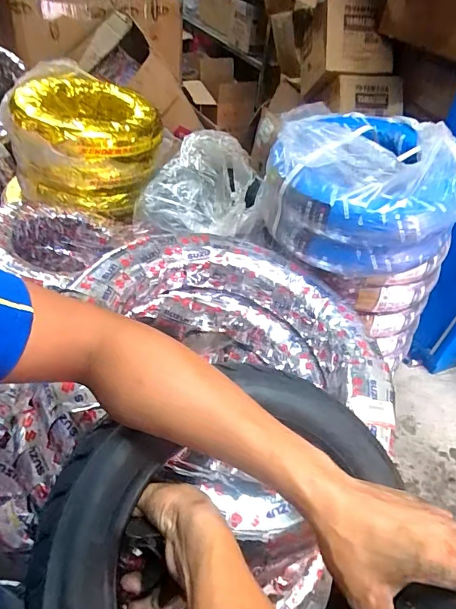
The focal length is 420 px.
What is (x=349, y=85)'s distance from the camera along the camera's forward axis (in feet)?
5.114

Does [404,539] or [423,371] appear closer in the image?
[404,539]

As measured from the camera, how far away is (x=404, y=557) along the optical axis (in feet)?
1.017

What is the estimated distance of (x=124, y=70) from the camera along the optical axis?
5.120ft

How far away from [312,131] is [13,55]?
1330mm

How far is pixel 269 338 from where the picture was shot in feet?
2.753

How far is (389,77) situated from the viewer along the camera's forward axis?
1553 millimetres

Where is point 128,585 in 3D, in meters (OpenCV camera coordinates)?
(-0.094, 0.267, 0.400)

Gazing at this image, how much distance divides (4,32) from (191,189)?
116.2 centimetres

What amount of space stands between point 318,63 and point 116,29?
779 millimetres

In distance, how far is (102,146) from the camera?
3.422ft

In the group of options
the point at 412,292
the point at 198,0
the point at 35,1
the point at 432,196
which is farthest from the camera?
the point at 198,0

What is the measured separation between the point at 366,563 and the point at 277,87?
224.4 centimetres

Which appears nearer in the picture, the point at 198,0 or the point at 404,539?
the point at 404,539

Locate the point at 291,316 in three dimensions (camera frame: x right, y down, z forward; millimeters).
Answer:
(124, 23, 831)

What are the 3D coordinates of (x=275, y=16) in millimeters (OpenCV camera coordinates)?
(201, -1209, 1770)

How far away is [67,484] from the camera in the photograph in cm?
39.0

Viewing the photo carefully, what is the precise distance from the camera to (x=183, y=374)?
0.376 m

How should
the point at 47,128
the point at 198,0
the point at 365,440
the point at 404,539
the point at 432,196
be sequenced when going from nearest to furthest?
the point at 404,539 → the point at 365,440 → the point at 432,196 → the point at 47,128 → the point at 198,0

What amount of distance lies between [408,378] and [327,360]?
910mm

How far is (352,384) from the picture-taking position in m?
0.671

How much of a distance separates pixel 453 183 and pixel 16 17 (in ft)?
5.256

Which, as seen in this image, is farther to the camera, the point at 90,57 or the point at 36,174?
the point at 90,57
